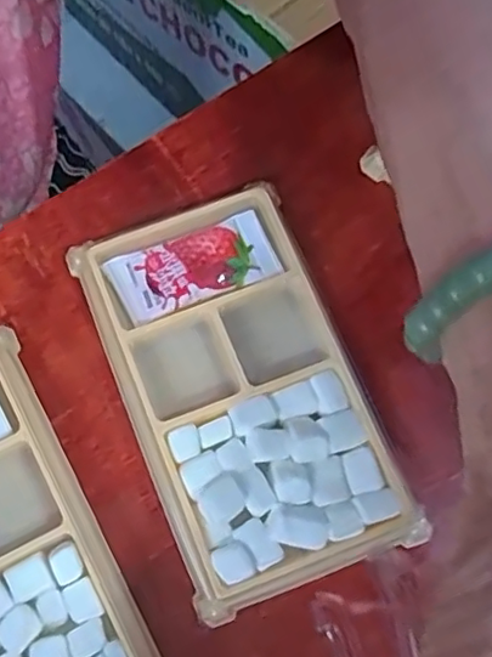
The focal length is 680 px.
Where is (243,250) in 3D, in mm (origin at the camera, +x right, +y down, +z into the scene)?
(-1, -27, 244)

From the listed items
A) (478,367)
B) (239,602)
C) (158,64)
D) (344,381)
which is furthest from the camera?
(158,64)

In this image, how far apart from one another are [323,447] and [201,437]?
4.0cm

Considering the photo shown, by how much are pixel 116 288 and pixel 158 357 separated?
29 millimetres

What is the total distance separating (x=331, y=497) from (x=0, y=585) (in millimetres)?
109

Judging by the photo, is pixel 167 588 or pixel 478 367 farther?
pixel 167 588

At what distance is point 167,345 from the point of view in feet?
0.78

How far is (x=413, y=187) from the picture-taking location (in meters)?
0.20

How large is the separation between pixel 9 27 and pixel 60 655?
218 millimetres

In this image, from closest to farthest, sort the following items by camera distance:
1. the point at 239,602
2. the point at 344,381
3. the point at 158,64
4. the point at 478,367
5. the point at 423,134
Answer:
1. the point at 478,367
2. the point at 423,134
3. the point at 239,602
4. the point at 344,381
5. the point at 158,64

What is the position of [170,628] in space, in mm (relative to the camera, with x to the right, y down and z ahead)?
(-24, 97, 214)

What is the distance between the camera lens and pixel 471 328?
0.16m

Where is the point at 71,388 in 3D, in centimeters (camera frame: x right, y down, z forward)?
(-6.1, 2.1, 23.5)

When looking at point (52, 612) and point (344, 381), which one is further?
point (344, 381)

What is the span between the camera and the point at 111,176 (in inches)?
10.24

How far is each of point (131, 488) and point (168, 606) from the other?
40 mm

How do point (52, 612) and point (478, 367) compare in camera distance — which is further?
point (52, 612)

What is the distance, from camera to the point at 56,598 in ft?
0.67

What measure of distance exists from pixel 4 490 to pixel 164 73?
1.715ft

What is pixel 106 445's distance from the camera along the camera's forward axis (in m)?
0.23

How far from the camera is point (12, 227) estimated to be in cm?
25.2

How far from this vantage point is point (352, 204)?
0.872 ft

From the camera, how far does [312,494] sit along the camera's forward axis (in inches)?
8.59
